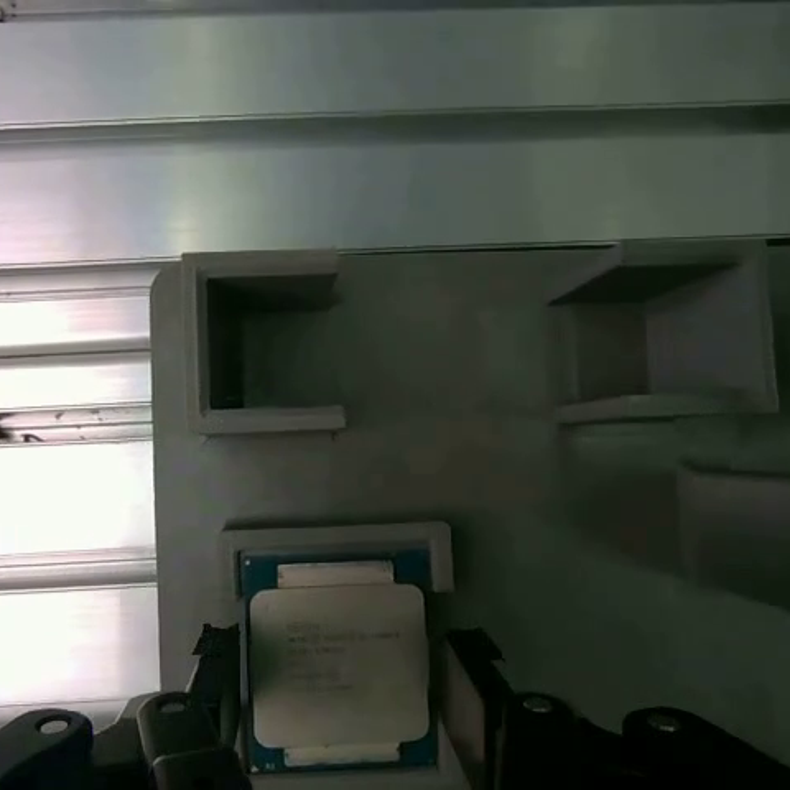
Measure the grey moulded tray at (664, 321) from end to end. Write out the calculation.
Physical size ≈ 4.9 cm
Edge pixels: (560, 335), (771, 322)
Size in the image = √((771 - 560)² + (335 - 322)²) = 211 px
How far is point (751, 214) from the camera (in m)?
0.186
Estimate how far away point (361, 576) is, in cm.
16.0
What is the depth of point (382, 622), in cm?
15.8
